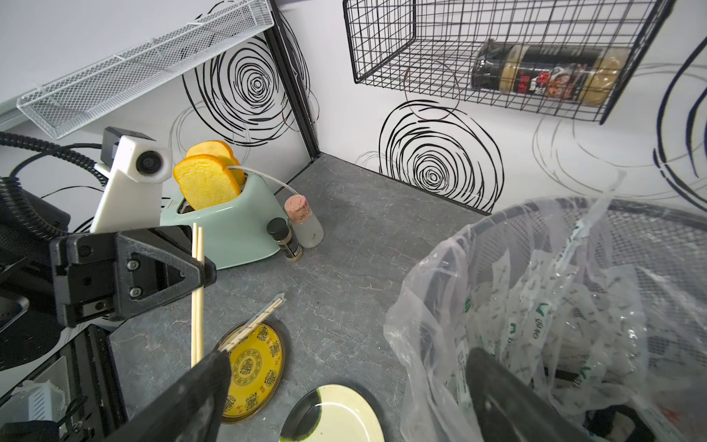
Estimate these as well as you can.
[request] For this photo, is the point at (468,382) or the point at (141,58) closer to the camera? Answer in a sentence.
[reply] Of the point at (468,382) and the point at (141,58), the camera is closer to the point at (468,382).
[request] For this photo, is the point at (614,372) or the point at (220,343) closer to the camera? Answer in a sentence.
[reply] Of the point at (614,372) and the point at (220,343), the camera is closer to the point at (614,372).
[request] For this photo, is the point at (632,428) or the point at (278,327) closer to the camera? Answer in a sentence.
[reply] Of the point at (632,428) and the point at (278,327), the camera is closer to the point at (632,428).
[request] Checking: how far is the point at (400,262) from my camera right now? Answer in a sentence.
[reply] The point at (400,262) has a depth from the camera of 0.500 metres.
